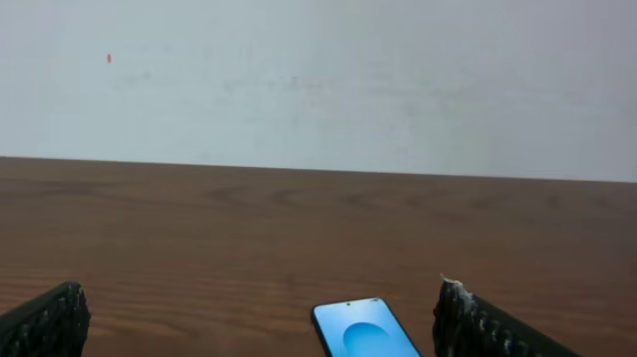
In the wrist camera image, pointing straight at the phone requires the gripper to move down.
The along-axis distance from the fingertips to the phone works out to 15.3 cm.
Compared with the fingertips, the phone sits off to the side by 8.5 cm to the right.
